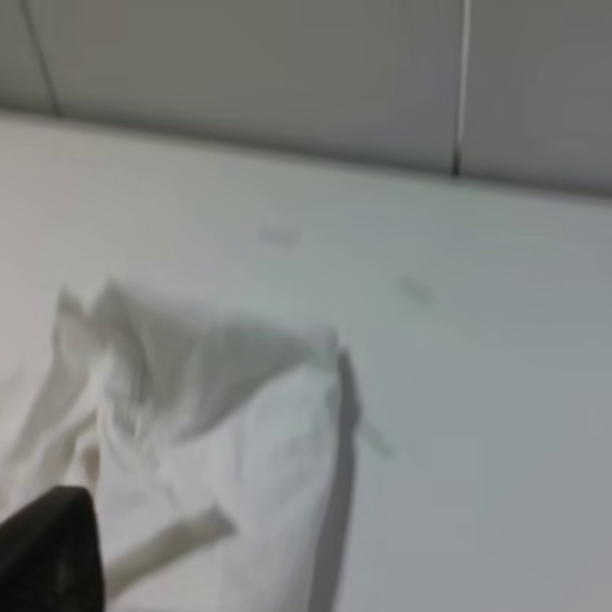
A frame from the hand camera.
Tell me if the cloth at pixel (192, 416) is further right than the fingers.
no
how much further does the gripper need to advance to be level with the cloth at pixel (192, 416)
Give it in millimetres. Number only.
348
